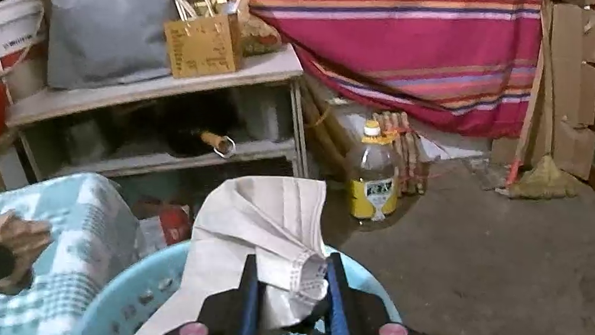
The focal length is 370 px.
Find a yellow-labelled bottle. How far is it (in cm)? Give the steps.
Position in the image: (373, 163)
Edges: (370, 119), (376, 221)
Size in the image = √((376 − 370)² + (221 − 119)²) = 102 px
Actual size ≈ 30.9 cm
Distance = focal length × actual size / size in the image = 370 × 30.9 / 102 = 112.1 cm
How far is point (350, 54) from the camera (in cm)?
108.3
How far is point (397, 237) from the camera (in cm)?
107.9
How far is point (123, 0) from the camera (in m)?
0.729
